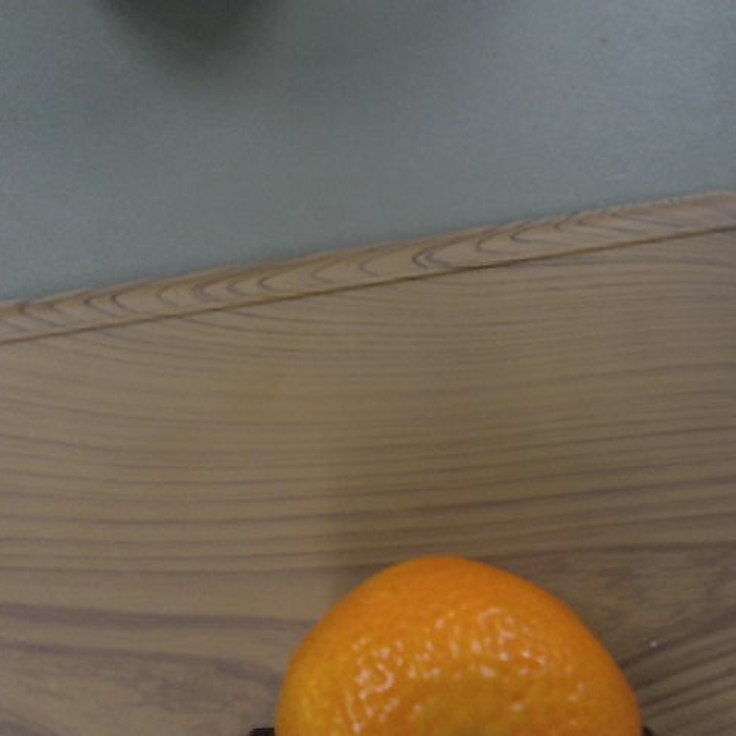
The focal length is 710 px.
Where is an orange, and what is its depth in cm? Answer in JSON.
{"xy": [446, 644], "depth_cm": 12.8}
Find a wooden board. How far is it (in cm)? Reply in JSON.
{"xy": [617, 405], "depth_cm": 18.7}
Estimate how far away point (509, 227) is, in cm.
20.3
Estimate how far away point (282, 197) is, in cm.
21.3
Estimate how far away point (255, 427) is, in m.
0.19
